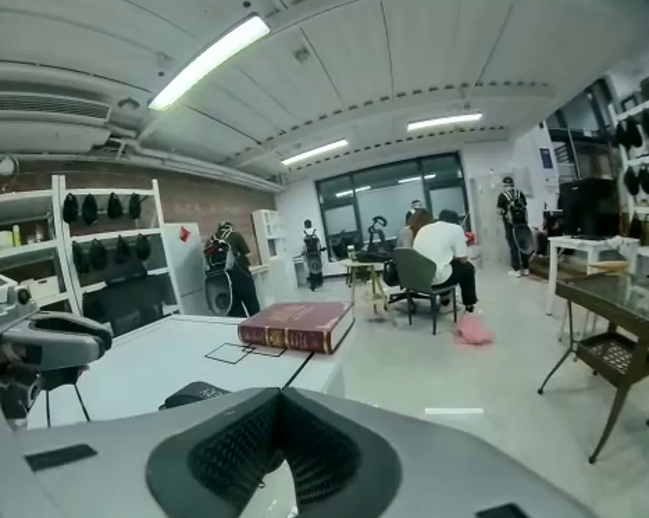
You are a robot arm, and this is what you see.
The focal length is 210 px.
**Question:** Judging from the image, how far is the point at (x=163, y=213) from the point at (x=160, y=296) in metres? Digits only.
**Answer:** 1.72

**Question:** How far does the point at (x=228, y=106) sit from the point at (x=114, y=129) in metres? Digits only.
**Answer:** 1.37

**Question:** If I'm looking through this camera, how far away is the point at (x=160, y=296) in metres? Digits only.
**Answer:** 1.32

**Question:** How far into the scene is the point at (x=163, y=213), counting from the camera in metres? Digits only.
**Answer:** 2.39

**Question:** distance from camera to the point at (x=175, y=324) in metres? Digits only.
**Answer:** 0.61

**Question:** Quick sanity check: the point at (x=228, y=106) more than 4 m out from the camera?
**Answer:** Nope.

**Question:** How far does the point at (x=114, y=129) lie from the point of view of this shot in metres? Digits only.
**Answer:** 1.40

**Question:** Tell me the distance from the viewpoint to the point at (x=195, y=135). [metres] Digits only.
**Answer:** 2.50

